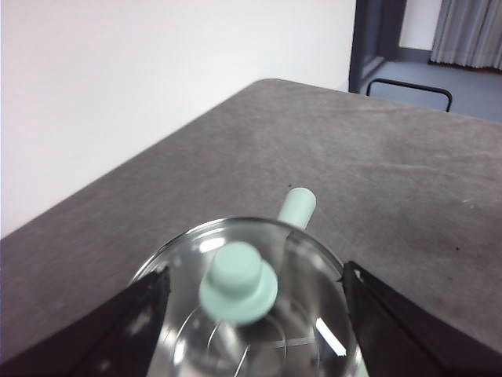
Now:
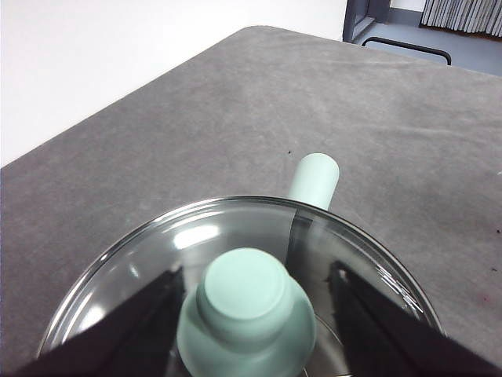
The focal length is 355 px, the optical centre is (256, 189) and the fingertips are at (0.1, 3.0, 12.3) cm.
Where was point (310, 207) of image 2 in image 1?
[287, 225]
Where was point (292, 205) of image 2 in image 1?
[276, 223]
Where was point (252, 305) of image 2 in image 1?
[238, 270]
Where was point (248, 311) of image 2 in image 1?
[234, 273]
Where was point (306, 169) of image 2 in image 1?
[290, 199]
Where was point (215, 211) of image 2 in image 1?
[225, 228]
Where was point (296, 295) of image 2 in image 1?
[263, 269]
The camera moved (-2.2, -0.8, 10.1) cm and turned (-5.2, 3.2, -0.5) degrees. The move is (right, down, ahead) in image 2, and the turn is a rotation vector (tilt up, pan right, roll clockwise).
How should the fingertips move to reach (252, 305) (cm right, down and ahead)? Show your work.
Match in image 1: (238, 270)
Lens distortion: small
Without the rotation = (238, 270) rotated by (5.2, -3.2, 0.5) degrees = (218, 237)
Parallax in y = 237 - 305 = -68 px
Pixels from centre = 237 - 189 = 48 px
Depth = (focal length × move down - pixels from centre × move ahead) / parallax = (355 × (-0.8) - 48 × 10.1) / (-68) = (-284 - 484.8) / (-68) = -768.8 / (-68) = 11.3 cm
Right of the camera = (x - centre x) × depth / focal length = (252 - 256) × 11.3 / 355 = -0.1 cm
Down from the camera = (y - centre y) × depth / focal length = (305 - 189) × 11.3 / 355 = 3.7 cm
From the fingertips = (right, down, depth) - fingertips = (-0.1, 3.7, 11.3) - (0.1, 3.0, 12.3) = (-0.2, 0.7, -1.0) cm
Between the fingers? yes
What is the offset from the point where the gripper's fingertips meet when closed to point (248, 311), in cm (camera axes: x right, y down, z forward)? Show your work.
Match in image 1: (234, 273)
Lens distortion: small
Without the rotation = (234, 273) rotated by (5.2, -3.2, 0.5) degrees = (214, 240)
Parallax in y = 240 - 311 = -71 px
Pixels from centre = 240 - 189 = 51 px
Depth = (focal length × move down - pixels from centre × move ahead) / parallax = (355 × (-0.8) - 51 × 10.1) / (-71) = (-284 - 515.1) / (-71) = -799.1 / (-71) = 11.3 cm
Right of the camera = (x - centre x) × depth / focal length = (248 - 256) × 11.3 / 355 = -0.3 cm
Down from the camera = (y - centre y) × depth / focal length = (311 - 189) × 11.3 / 355 = 3.9 cm
From the fingertips = (right, down, depth) - fingertips = (-0.3, 3.9, 11.3) - (0.1, 3.0, 12.3) = (-0.4, 0.9, -1.0) cm
Between the fingers? yes
